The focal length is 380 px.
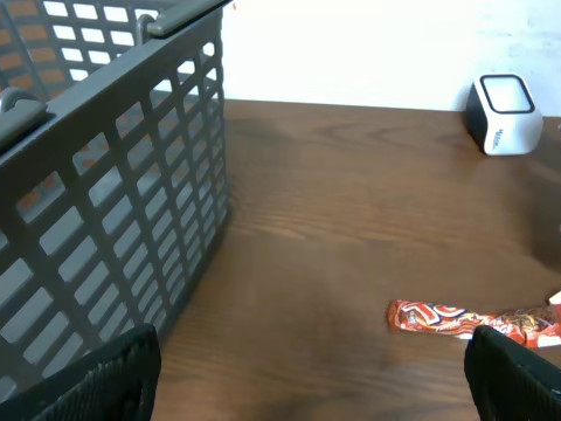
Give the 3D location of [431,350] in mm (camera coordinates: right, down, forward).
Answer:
(147, 135, 355)

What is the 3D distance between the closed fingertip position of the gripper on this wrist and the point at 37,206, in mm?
155

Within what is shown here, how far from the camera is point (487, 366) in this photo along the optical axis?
8.0cm

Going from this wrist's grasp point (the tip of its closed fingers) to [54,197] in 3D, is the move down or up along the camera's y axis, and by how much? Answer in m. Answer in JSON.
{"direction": "up", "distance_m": 0.040}

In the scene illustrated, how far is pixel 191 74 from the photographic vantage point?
277 millimetres

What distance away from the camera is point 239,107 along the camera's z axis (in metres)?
0.709

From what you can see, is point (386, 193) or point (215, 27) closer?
point (215, 27)

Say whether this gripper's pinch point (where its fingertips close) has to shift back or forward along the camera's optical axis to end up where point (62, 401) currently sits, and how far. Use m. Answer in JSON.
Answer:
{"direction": "back", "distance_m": 0.031}

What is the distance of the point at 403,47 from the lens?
2.021 feet

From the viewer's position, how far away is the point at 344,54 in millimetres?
645

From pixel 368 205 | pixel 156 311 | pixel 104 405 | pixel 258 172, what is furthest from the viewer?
pixel 258 172

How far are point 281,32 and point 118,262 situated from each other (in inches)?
20.68

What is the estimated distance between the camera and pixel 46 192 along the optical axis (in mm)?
195

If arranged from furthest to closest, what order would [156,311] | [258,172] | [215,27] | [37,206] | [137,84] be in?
[258,172] > [156,311] > [215,27] > [137,84] > [37,206]

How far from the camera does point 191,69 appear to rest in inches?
11.68

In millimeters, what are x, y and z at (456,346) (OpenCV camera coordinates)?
(172, 133, 356)

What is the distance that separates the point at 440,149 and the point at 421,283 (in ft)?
0.885

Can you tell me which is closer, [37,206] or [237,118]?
[37,206]

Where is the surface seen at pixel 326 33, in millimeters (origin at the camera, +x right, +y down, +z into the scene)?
(78, -296, 629)

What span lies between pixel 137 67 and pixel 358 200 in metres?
0.361

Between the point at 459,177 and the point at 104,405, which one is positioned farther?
the point at 459,177

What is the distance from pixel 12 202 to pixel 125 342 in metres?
0.111

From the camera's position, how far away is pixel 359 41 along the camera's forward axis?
626 mm

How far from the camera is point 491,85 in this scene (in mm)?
563

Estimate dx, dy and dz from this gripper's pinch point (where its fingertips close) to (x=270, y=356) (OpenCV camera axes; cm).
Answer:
(-1.6, 10.5, 26.8)

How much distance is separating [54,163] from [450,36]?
616mm

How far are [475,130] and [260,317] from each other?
0.455 meters
